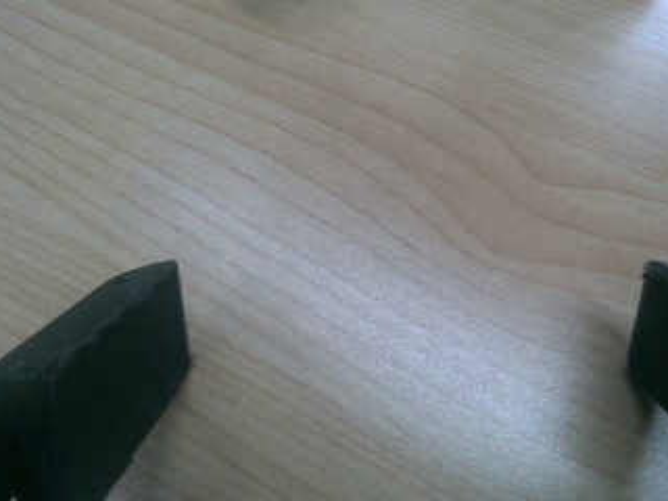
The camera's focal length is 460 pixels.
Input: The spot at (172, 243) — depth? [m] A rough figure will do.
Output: About 0.11 metres.
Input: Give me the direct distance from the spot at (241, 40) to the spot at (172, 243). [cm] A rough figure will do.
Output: About 7 centimetres.
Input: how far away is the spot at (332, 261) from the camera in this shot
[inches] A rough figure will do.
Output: About 4 inches.
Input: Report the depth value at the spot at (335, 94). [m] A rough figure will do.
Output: About 0.13 metres.
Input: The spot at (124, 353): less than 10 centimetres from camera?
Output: Yes.
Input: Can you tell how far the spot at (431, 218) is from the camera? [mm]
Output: About 110 millimetres.
